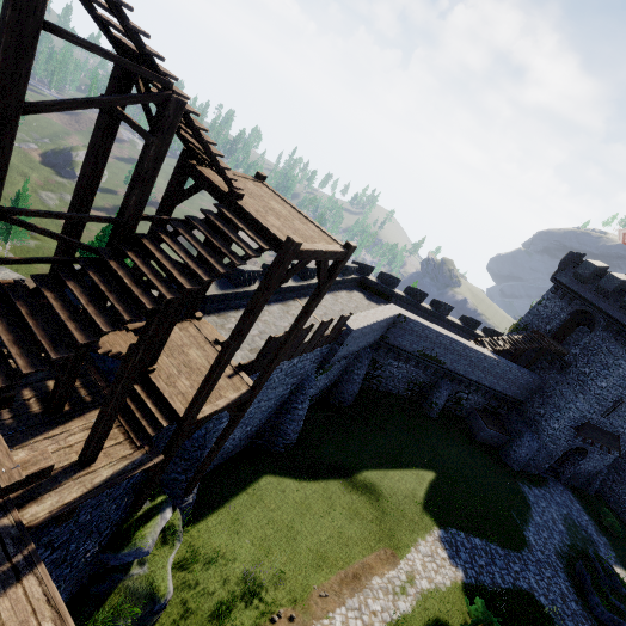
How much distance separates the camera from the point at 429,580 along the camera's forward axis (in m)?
19.2

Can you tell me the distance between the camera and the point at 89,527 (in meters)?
10.1

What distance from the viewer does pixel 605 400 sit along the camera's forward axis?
31519 millimetres

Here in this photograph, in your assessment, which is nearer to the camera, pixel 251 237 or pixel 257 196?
pixel 251 237

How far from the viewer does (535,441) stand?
33108 mm

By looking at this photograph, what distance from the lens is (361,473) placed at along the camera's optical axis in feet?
79.3

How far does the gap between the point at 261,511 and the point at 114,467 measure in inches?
463

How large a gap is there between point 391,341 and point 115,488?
2195 centimetres

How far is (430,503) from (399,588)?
6.78 m

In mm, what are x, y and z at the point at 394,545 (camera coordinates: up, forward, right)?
(-11798, 20305, 4160)

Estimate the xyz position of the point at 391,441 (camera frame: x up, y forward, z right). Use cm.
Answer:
(-904, 2785, 554)

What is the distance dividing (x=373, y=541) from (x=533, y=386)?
71.9ft

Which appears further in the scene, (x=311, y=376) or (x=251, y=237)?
(x=311, y=376)

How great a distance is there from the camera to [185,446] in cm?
1462

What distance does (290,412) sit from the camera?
22314 millimetres

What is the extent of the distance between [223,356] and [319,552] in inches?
536

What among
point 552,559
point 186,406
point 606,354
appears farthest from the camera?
point 606,354

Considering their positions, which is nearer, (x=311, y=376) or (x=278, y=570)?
(x=278, y=570)

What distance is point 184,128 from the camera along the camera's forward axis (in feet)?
25.6

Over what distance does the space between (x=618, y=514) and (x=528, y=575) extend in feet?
76.5

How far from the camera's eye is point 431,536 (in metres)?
21.7

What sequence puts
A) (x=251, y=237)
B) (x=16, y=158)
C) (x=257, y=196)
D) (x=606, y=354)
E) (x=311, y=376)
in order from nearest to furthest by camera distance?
(x=251, y=237), (x=257, y=196), (x=311, y=376), (x=606, y=354), (x=16, y=158)

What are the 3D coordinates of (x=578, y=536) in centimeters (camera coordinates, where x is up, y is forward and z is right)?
(-1672, 3011, 1995)
